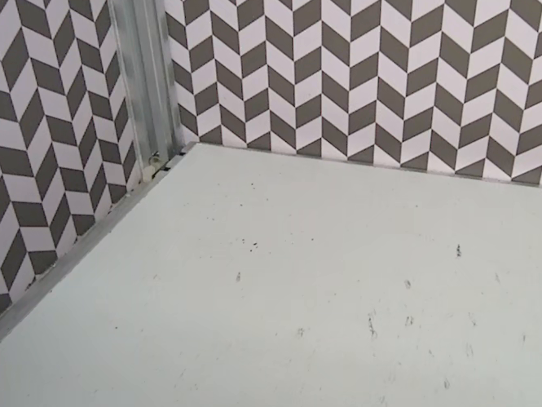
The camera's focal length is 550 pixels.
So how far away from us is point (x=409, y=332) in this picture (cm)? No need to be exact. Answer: 30 cm
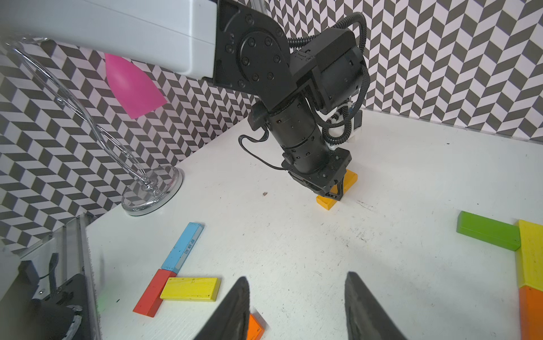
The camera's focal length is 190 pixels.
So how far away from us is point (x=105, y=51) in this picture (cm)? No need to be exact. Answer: 13 cm
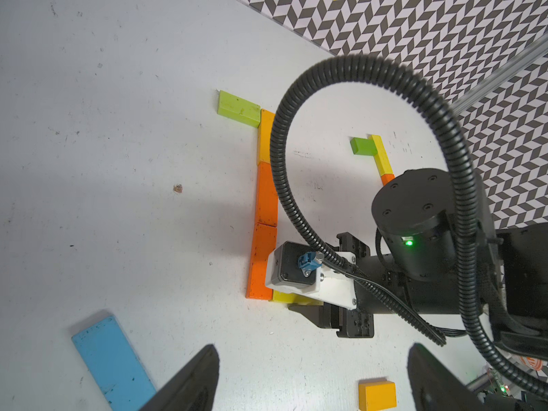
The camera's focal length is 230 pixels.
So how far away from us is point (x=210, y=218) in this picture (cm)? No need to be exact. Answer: 30 cm
